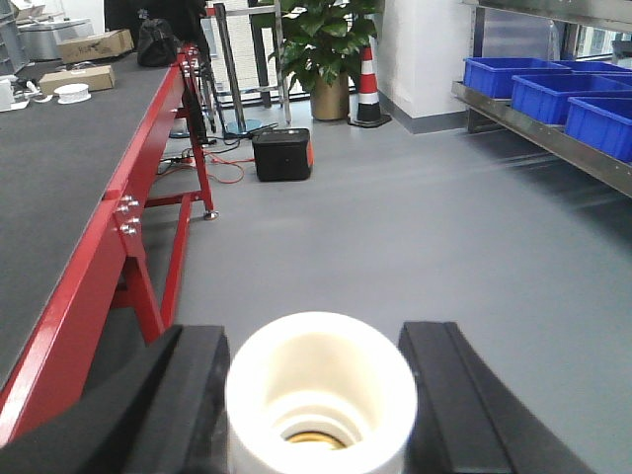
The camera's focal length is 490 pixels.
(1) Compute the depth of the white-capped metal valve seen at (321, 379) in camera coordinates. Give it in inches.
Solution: roughly 4.4 in
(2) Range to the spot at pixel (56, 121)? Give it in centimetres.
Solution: roughly 145.9 cm
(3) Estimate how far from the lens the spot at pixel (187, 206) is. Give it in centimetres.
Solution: roughly 227.4 cm
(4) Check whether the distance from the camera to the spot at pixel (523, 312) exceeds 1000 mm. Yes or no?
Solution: yes
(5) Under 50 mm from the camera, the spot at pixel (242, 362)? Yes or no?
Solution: no
